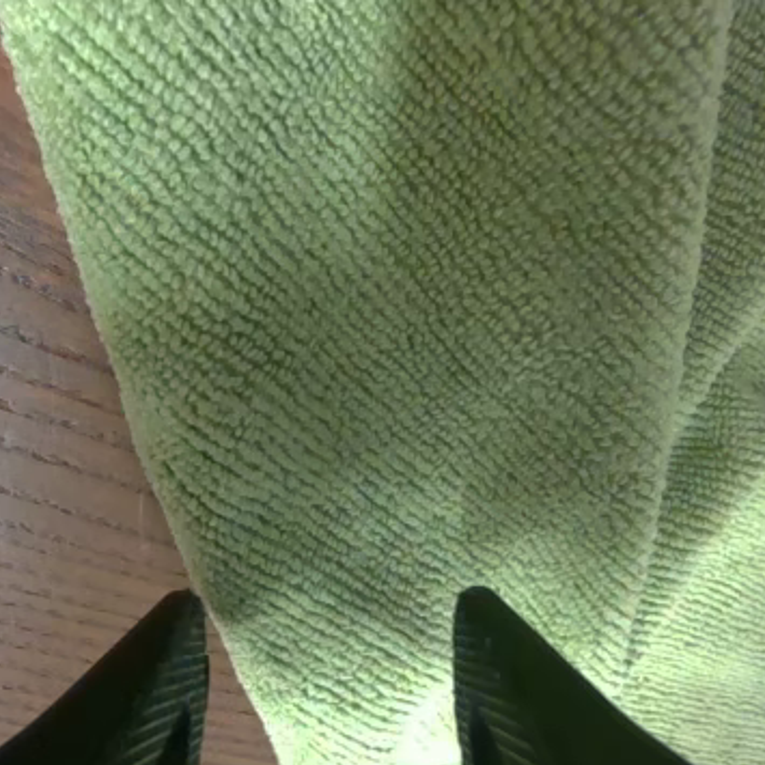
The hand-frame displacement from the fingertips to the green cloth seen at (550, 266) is 1.2 inches right, 1.8 inches up and 0.8 inches forward.
